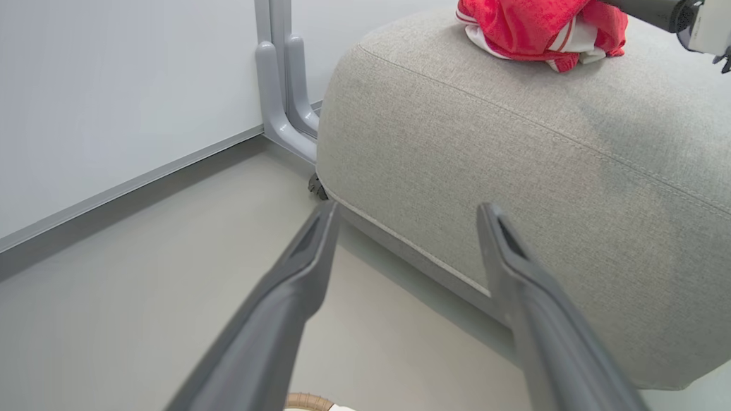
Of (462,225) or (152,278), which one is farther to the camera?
(152,278)

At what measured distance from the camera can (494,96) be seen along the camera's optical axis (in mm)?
342

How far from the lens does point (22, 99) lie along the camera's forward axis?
400 millimetres

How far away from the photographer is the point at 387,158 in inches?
16.46

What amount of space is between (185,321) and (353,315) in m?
0.224

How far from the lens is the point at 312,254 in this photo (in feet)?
0.278

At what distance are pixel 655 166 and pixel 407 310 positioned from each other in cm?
36.9

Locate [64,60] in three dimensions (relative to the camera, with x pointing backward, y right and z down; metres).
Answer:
(-0.412, -0.352, -0.170)

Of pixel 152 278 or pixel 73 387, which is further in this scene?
pixel 152 278

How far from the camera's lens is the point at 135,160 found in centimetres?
54.3

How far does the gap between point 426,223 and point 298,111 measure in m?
0.434

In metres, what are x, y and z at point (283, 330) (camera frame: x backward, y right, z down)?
(-0.070, -0.016, 0.025)

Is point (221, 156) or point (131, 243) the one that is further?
point (221, 156)

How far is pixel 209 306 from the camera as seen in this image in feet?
1.637

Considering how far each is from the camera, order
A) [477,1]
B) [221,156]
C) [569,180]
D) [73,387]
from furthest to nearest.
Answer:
[221,156]
[73,387]
[477,1]
[569,180]

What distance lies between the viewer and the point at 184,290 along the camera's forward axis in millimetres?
512

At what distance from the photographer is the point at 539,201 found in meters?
0.325

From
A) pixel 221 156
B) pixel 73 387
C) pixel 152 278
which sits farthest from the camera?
pixel 221 156

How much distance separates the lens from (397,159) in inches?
16.01

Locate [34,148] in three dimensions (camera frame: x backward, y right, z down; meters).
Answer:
(-0.434, -0.403, -0.070)

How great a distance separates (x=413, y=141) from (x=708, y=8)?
0.266 meters

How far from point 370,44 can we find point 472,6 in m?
0.128

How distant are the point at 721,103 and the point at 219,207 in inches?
29.42
